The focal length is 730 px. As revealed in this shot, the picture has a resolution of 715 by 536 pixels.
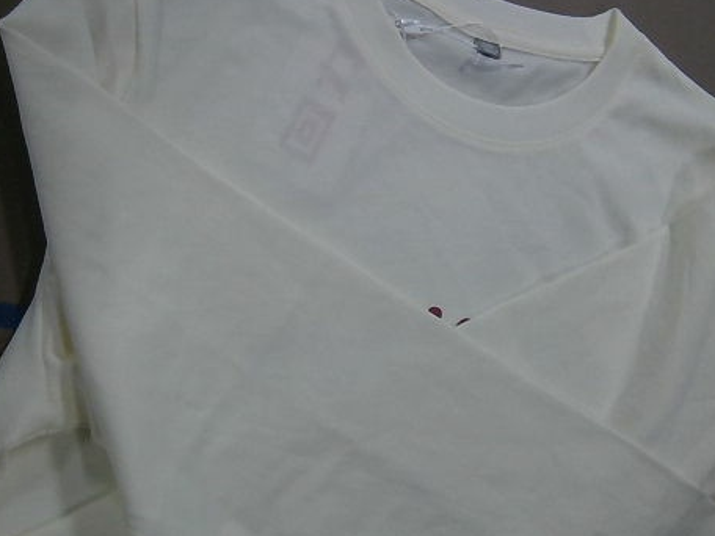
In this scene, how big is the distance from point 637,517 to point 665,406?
0.061 meters

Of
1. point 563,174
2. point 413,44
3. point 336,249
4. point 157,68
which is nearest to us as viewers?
point 157,68

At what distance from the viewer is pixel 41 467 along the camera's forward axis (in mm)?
286

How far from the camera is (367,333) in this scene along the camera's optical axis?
0.350 m

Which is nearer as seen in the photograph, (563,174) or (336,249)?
(336,249)

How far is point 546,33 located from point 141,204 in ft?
0.825

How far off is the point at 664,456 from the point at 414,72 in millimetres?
245

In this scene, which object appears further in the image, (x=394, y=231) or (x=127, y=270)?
(x=394, y=231)

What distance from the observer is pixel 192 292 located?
316mm

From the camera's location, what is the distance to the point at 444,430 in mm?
361

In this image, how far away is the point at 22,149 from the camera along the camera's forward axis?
0.293 metres

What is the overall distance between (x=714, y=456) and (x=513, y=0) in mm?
281

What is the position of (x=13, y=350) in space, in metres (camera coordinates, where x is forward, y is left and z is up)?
(0.284, 0.135, -0.032)

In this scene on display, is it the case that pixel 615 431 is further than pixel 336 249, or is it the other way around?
pixel 615 431

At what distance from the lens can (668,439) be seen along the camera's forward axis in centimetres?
40.5

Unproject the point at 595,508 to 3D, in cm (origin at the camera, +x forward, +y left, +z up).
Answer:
(38.6, -12.2, -12.4)

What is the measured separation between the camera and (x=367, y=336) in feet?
1.147

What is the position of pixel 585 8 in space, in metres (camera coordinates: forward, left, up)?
(0.431, -0.136, 0.154)

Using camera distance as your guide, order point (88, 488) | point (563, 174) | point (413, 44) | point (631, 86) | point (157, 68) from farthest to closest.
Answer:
point (631, 86) > point (563, 174) > point (413, 44) > point (157, 68) > point (88, 488)

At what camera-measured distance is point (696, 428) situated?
1.365 feet

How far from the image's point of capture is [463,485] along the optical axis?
0.361 metres

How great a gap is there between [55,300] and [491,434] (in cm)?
21.6

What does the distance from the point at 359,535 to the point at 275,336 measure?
98 millimetres
